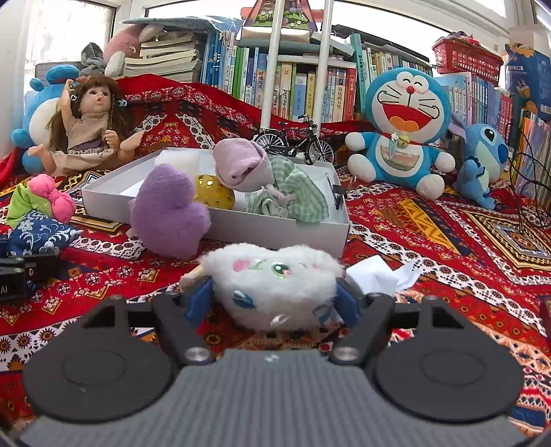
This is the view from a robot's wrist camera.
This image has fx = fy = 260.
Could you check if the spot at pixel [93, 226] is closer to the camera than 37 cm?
Yes
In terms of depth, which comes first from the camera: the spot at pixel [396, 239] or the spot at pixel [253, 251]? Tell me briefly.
The spot at pixel [253, 251] is nearer the lens.
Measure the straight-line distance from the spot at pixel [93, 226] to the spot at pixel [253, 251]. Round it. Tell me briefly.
About 21 cm apart.
